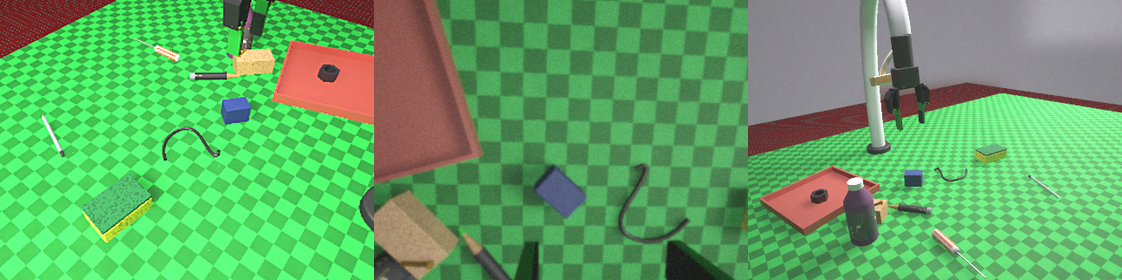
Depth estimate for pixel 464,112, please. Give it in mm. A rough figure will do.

254 millimetres

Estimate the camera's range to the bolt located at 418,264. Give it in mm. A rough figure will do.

233 millimetres

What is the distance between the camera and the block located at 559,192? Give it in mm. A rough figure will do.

247 millimetres

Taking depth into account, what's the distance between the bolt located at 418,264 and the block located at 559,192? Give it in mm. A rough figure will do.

170 millimetres

